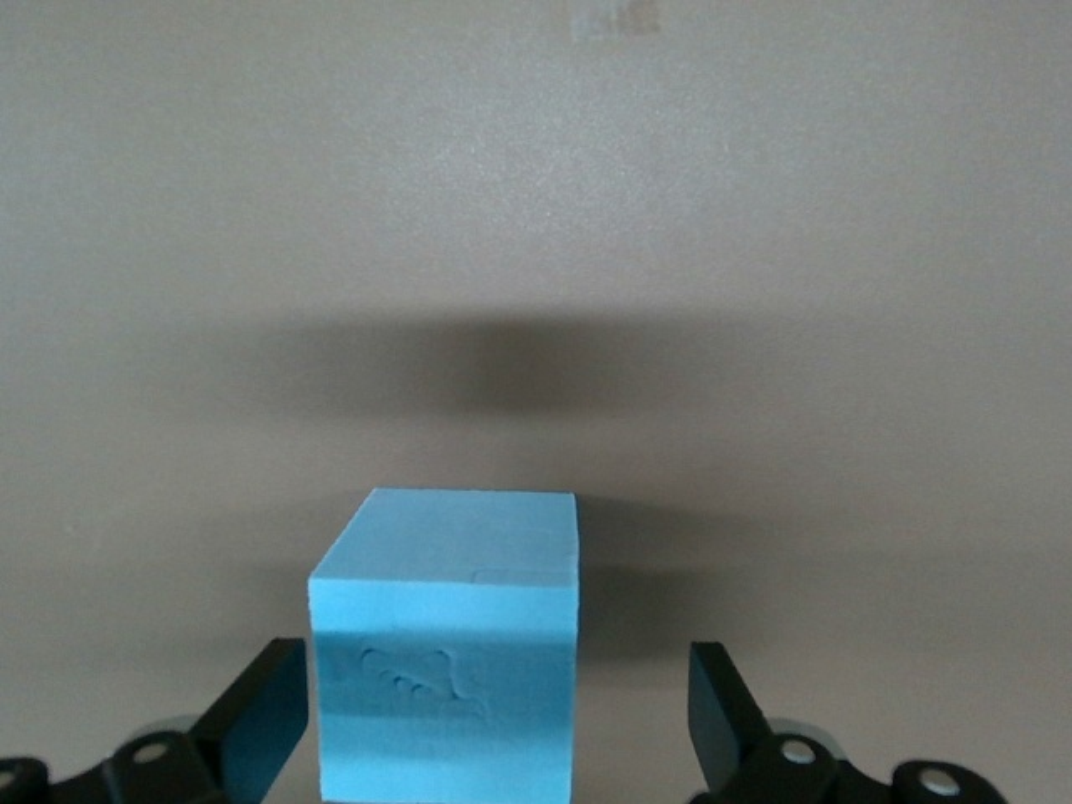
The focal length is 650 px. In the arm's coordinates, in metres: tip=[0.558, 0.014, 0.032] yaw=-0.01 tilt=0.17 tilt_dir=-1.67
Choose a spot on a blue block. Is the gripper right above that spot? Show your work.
Blue block: at (444, 590)
Spot straight below the gripper: (500, 654)
Offset right in the image ≈ -0.009 m
Offset up in the image ≈ 0.030 m
Image right, in the arm's axes = (cos(yaw), sin(yaw)) = (cos(-0.01), sin(-0.01)) = (1.000, -0.010)
Image up, in the arm's axes = (-sin(yaw), cos(yaw)) = (0.010, 1.000)
Move = offset right × image right + offset up × image up = -0.009 × (1.000, -0.010) + 0.030 × (0.010, 1.000) = (-0.009, 0.030) m
New position = tip + move = (0.558, 0.014) + (-0.009, 0.030) = (0.549, 0.044) m
Length of the move = √((-0.009)² + 0.030²) = 0.031 m
Lined up (within 0.02 m)? 0.031 ≥ 0.02, so no
